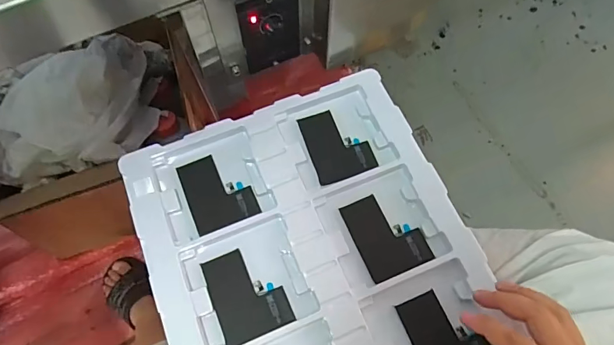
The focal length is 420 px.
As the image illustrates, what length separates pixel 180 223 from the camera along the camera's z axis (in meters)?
0.393

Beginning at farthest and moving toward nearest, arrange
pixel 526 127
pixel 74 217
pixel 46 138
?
pixel 526 127 > pixel 74 217 > pixel 46 138

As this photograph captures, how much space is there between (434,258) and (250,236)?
0.169m

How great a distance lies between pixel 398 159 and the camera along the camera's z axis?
0.417 meters

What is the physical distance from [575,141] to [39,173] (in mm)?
1242

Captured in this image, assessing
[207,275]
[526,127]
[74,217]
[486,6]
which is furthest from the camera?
[486,6]

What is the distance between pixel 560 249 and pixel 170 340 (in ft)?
1.385

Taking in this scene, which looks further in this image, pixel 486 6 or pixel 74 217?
pixel 486 6

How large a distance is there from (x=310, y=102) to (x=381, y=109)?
7.3 centimetres

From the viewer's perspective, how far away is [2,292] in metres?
0.875

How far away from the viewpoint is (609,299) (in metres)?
0.415

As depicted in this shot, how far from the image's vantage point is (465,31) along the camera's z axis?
121.0cm

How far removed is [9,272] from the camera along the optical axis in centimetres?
88.4

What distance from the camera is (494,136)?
110.0cm

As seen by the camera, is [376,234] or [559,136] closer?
[376,234]

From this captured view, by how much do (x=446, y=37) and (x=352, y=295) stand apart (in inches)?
40.61

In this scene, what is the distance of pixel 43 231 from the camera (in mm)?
847

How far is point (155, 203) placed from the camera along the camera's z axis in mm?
394

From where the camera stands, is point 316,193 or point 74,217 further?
point 74,217

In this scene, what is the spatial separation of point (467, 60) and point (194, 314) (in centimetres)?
107.9

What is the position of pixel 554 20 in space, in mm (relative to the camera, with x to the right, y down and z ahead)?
(723, -445, 1239)

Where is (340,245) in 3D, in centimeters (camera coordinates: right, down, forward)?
(3.0, 6.6, 38.5)

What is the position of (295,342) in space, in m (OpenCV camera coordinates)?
(-0.010, 0.143, 0.355)
